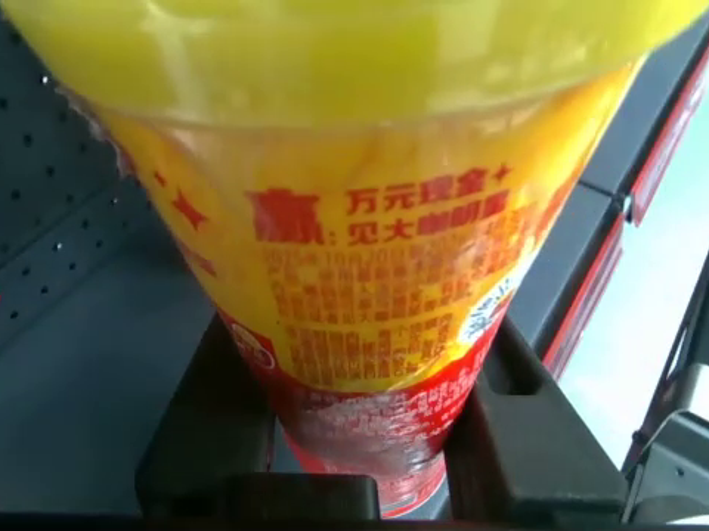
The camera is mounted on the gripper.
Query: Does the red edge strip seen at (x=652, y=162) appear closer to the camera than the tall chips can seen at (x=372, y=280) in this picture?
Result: No
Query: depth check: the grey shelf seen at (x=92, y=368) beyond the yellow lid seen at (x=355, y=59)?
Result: Yes
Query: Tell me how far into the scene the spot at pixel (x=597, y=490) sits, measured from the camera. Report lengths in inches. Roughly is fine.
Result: 3 inches
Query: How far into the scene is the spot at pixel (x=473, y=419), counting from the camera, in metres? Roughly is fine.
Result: 0.08 metres
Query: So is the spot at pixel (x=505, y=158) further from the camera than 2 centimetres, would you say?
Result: Yes
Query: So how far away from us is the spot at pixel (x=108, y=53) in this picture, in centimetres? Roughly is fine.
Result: 3 centimetres
